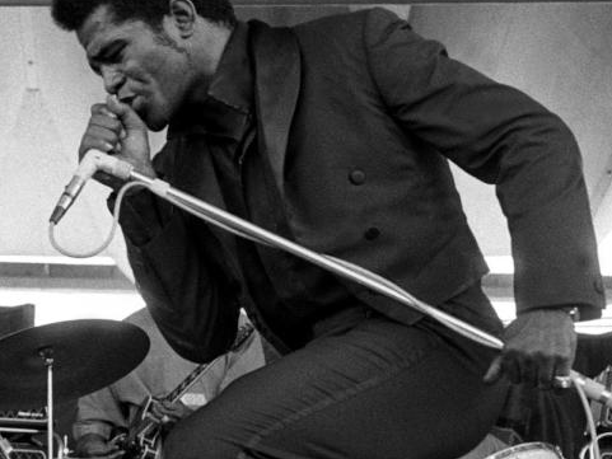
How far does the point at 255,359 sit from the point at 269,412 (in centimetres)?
506

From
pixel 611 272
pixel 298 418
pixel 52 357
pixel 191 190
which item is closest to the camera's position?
pixel 298 418

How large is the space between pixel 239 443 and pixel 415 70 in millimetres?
768

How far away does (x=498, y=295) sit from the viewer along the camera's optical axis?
12.9m

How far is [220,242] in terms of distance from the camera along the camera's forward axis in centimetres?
320

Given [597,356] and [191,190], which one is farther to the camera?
[597,356]

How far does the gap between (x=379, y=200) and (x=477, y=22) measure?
810 cm

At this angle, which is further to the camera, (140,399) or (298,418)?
(140,399)

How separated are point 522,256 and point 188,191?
71 centimetres

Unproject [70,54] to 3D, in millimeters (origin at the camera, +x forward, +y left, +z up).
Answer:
(11186, 1562, 1165)

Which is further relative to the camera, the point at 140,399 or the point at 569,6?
the point at 569,6

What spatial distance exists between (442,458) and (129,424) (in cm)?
478

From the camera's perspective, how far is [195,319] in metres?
3.33

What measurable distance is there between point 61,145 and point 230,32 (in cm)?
877

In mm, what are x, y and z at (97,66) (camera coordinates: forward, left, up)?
(3187, 394, 308)

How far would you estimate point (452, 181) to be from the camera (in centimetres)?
313

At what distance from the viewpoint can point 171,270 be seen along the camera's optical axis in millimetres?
3267

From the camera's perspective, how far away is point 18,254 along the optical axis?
42.5ft

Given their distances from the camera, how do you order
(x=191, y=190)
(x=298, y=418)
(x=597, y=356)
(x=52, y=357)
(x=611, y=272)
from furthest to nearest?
(x=611, y=272)
(x=597, y=356)
(x=52, y=357)
(x=191, y=190)
(x=298, y=418)

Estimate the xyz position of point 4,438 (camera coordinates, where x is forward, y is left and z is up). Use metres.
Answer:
(7.43, 1.32, -0.92)

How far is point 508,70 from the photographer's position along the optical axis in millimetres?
11300

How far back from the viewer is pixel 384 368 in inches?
111

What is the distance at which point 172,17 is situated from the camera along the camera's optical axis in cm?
314
